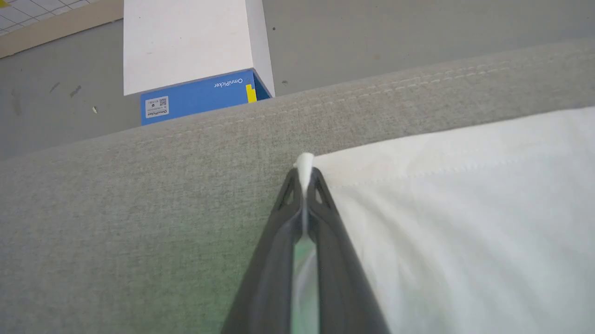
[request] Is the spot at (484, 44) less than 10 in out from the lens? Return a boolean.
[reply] False
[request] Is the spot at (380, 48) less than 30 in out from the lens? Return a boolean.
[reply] True
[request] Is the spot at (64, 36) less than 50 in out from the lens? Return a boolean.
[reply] True
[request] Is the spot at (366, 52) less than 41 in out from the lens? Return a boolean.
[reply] True
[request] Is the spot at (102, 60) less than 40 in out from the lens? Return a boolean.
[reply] True
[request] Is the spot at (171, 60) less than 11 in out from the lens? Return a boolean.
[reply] False
